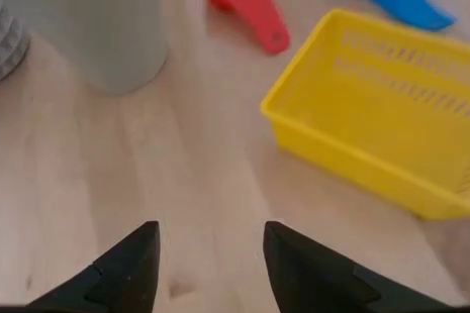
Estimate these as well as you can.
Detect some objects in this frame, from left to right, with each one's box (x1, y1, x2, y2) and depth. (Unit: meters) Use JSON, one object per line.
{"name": "gray cup", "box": [7, 0, 167, 95], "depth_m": 0.276}
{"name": "red plastic utensil", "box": [209, 0, 290, 55], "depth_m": 0.319}

